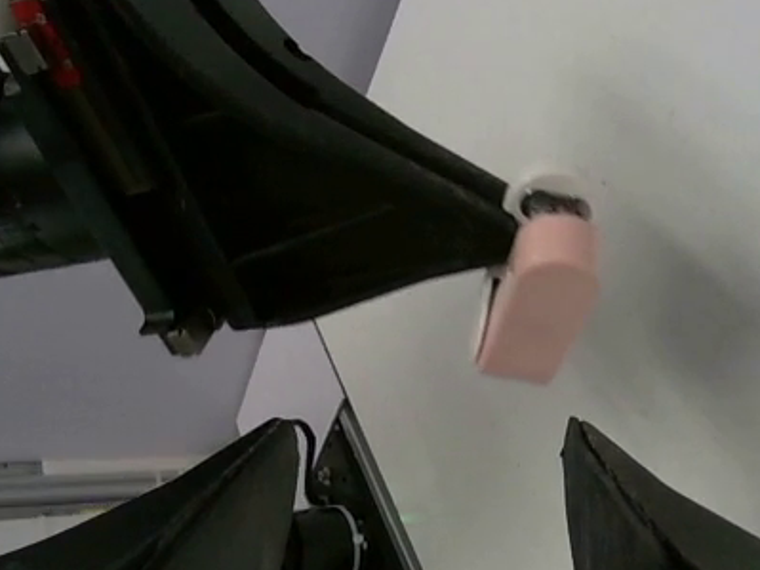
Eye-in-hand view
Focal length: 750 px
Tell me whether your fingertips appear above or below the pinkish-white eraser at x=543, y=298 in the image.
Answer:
below
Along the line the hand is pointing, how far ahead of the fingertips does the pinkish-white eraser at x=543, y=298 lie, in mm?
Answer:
about 47 mm
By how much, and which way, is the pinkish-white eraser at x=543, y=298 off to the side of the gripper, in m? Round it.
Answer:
0.03 m to the right
